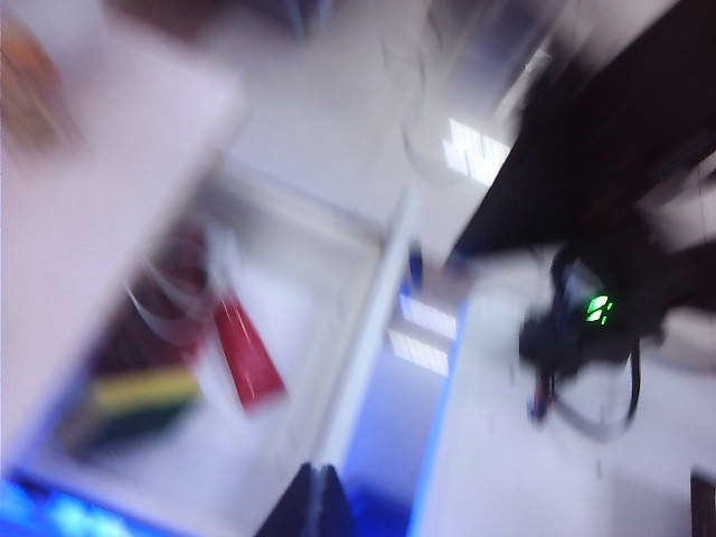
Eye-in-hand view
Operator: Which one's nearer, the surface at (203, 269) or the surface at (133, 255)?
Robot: The surface at (133, 255)
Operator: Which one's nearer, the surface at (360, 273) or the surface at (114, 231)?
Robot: The surface at (114, 231)
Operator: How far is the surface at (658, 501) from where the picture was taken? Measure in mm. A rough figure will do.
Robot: 445 millimeters
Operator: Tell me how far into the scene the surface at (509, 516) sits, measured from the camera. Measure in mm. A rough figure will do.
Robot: 406 millimeters
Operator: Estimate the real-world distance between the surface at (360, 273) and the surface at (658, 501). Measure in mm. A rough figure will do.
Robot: 374 millimeters
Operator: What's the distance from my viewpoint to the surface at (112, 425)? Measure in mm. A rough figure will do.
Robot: 451 millimeters
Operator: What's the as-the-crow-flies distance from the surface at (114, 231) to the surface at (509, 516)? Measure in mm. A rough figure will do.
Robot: 397 millimeters
